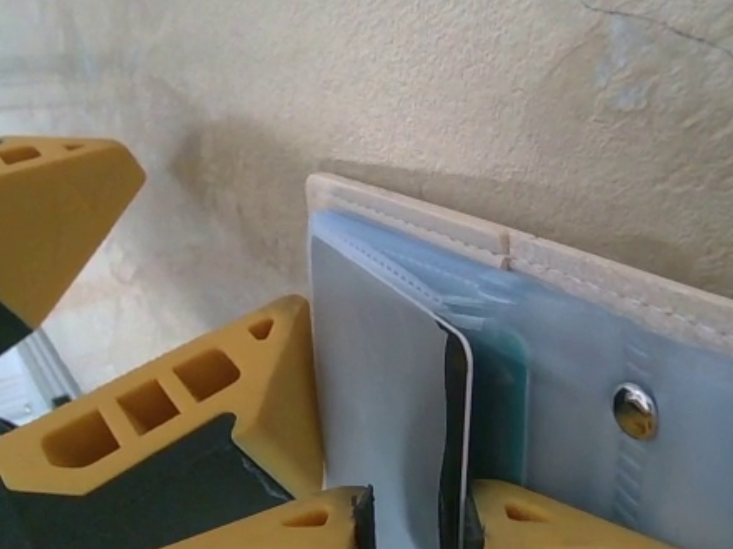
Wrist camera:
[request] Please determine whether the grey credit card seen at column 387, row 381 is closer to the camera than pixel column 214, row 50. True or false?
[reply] true
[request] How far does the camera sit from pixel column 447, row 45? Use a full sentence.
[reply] In camera coordinates, pixel column 447, row 45 has a depth of 9.7 cm.
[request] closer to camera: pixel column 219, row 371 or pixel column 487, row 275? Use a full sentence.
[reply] Between pixel column 219, row 371 and pixel column 487, row 275, the one more in the foreground is pixel column 487, row 275.
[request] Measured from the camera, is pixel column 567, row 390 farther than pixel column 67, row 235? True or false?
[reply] false
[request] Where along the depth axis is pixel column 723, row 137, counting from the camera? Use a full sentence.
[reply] Pixel column 723, row 137 lies at roughly 6.7 cm from the camera.
